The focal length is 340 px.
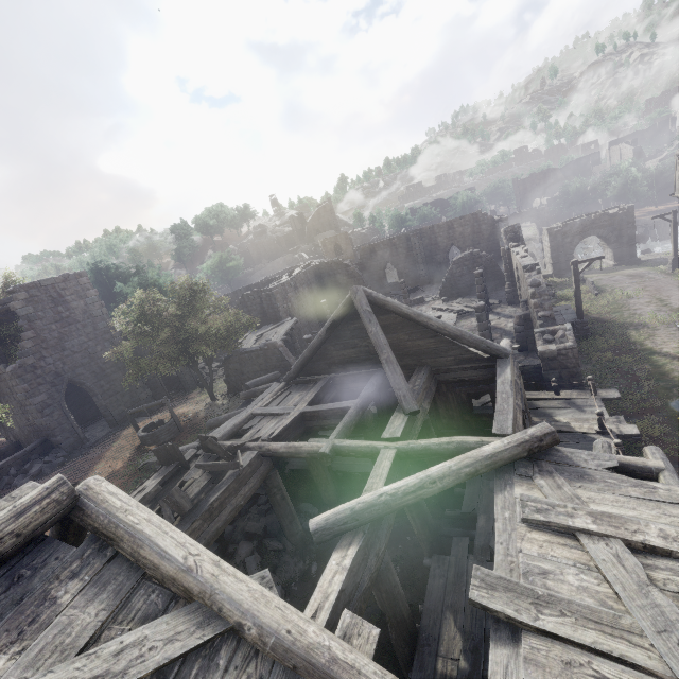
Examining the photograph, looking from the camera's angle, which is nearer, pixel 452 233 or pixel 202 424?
pixel 202 424

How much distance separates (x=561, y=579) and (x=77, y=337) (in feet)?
82.3

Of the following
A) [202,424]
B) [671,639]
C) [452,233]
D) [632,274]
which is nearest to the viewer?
[671,639]

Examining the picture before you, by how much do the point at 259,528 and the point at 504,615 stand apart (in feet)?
28.3

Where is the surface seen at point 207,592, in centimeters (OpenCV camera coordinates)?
(-133, 255, 342)

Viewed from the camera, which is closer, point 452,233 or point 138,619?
point 138,619

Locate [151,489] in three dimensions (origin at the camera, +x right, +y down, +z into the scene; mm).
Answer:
(-4797, 3824, 8648)

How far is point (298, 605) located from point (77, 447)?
17567 millimetres

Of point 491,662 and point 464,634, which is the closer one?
point 491,662

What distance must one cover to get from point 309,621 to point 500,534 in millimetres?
3228

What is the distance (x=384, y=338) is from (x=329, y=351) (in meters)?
3.50

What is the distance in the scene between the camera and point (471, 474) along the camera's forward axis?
6152mm

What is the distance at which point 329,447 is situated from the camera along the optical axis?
8.70m

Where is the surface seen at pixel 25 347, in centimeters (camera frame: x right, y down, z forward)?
(-1691, 43, 1831)

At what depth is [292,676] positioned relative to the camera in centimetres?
311

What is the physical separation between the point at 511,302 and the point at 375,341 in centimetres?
2128

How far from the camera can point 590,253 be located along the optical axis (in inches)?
2180

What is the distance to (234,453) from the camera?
33.7 feet

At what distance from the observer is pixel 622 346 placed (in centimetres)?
1825

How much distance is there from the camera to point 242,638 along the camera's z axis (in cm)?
329

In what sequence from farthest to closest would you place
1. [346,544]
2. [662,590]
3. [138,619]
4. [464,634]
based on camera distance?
[464,634] → [346,544] → [662,590] → [138,619]

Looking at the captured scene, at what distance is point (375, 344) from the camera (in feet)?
33.6

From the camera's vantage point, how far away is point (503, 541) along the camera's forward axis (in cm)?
504
